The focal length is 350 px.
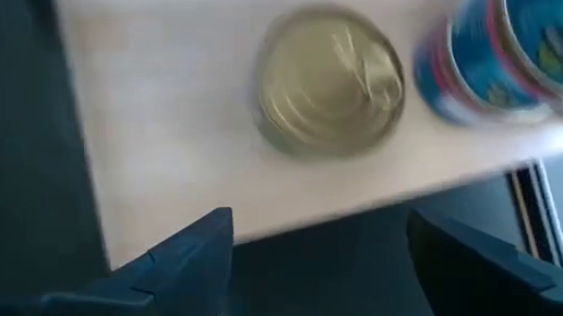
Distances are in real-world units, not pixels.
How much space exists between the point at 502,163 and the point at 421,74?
8.8cm

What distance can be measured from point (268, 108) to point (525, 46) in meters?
0.119

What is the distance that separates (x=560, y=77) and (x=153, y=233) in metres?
0.206

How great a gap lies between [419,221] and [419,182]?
145mm

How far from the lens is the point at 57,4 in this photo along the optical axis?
19.7cm

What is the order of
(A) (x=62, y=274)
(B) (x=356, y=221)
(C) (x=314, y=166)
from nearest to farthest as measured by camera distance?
1. (A) (x=62, y=274)
2. (C) (x=314, y=166)
3. (B) (x=356, y=221)

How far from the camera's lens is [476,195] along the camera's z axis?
350mm

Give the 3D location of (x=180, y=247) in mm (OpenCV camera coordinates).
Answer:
(-22, 19, 77)

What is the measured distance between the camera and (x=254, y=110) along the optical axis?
214 mm

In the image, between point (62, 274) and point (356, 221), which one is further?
point (356, 221)

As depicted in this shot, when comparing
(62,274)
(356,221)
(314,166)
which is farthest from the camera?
(356,221)

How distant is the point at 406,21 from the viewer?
24.7 centimetres

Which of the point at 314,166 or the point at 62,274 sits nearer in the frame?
the point at 62,274

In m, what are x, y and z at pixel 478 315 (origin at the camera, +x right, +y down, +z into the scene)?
(0.041, 0.033, 0.071)

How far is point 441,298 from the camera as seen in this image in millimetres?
86

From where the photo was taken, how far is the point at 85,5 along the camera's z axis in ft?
0.664

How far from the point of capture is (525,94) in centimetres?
16.7

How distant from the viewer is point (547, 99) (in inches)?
6.33

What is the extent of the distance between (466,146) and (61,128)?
0.248m

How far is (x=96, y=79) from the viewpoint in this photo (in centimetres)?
19.7

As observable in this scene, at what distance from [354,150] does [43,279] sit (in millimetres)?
169

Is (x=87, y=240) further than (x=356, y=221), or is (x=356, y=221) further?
(x=356, y=221)

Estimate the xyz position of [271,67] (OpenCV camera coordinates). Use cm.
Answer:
(-0.5, -4.9, 19.0)
